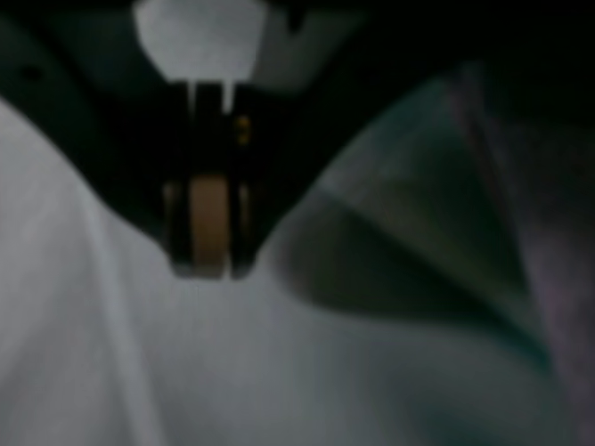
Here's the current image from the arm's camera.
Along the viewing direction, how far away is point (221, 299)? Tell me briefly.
Point (221, 299) appears at a camera distance of 5.9 in.
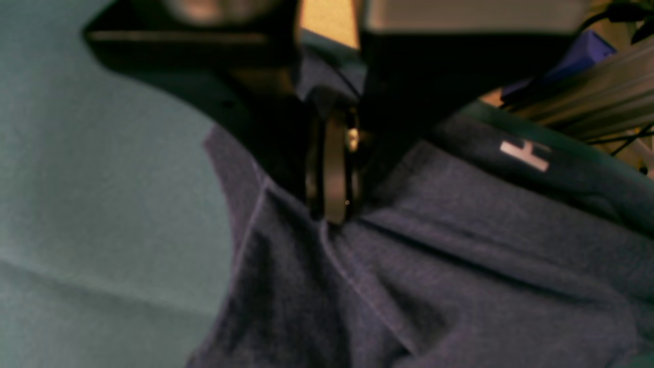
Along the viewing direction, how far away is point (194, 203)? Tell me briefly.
Point (194, 203) appears at a camera distance of 6.0 in.
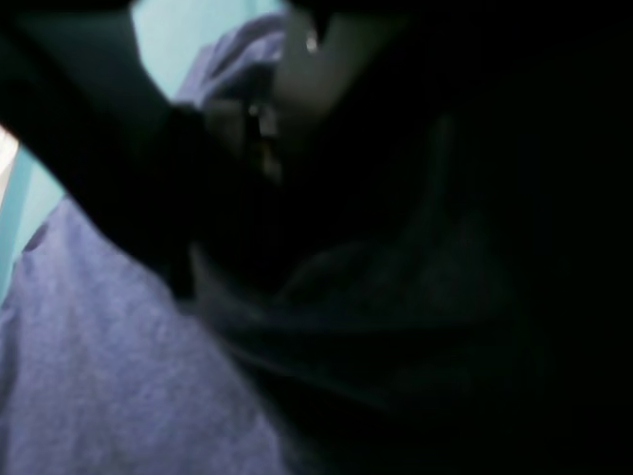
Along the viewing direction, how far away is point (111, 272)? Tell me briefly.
Point (111, 272) appears at a camera distance of 11.1 in.
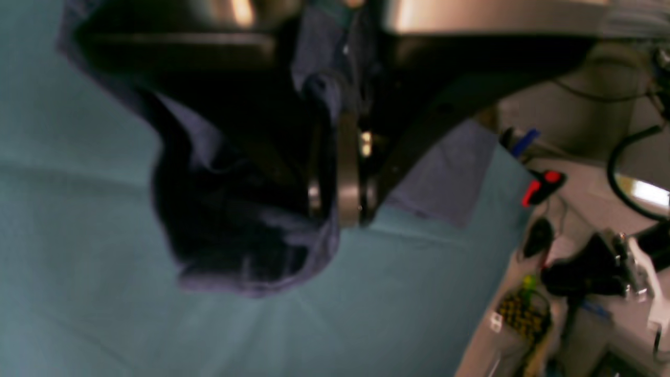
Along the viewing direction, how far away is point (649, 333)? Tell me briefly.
Point (649, 333) appears at a camera distance of 43.6 in.
